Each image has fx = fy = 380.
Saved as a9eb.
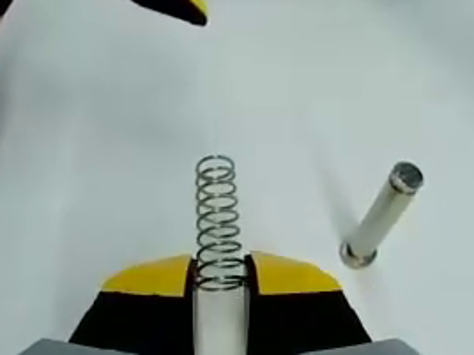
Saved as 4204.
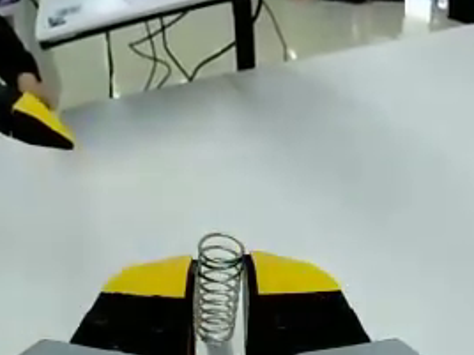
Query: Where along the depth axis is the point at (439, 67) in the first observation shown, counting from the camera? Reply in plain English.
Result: The camera is 0.253 meters from the point at (439, 67) in the first observation shown.
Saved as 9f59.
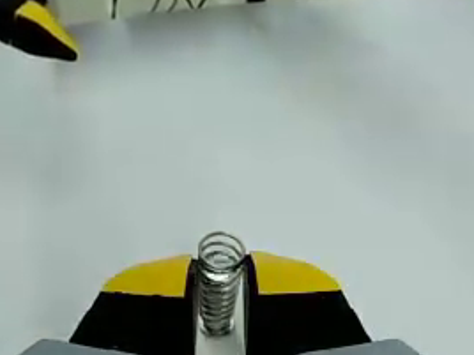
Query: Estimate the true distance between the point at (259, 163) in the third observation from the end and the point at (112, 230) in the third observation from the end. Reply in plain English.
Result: Estimated: 0.080 meters.
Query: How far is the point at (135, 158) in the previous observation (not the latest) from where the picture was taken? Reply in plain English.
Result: 0.374 meters from the camera.
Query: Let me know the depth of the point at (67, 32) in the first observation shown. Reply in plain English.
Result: Approximately 0.265 meters.
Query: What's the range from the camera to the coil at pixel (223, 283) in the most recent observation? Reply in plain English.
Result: Estimated at 0.128 meters.
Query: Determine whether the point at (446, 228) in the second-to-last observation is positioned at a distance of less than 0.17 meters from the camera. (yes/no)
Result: no
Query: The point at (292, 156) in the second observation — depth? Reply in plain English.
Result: 0.364 meters or so.
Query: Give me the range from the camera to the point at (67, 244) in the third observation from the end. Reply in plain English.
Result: Somewhere near 0.157 meters.
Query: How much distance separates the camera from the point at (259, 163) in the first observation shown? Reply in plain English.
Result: Around 0.193 meters.
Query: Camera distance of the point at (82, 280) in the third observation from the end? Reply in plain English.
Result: Close to 0.148 meters.
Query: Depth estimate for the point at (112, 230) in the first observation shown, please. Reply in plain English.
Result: Its depth is about 0.164 meters.
